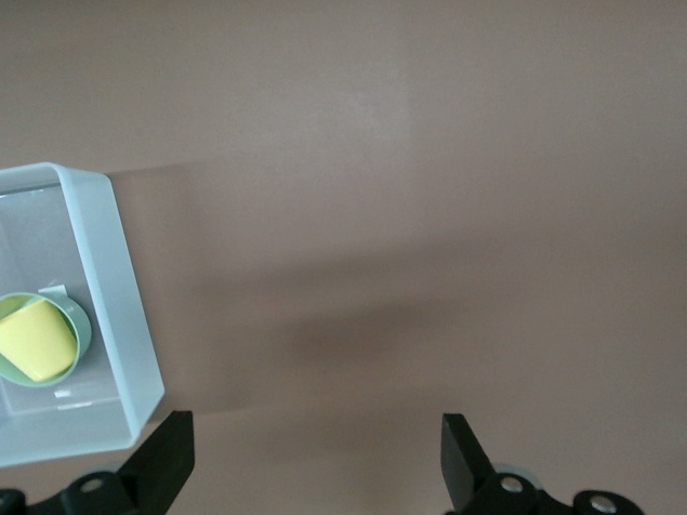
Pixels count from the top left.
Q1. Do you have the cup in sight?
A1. yep

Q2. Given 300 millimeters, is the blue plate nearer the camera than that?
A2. I don't see any blue plate in this image.

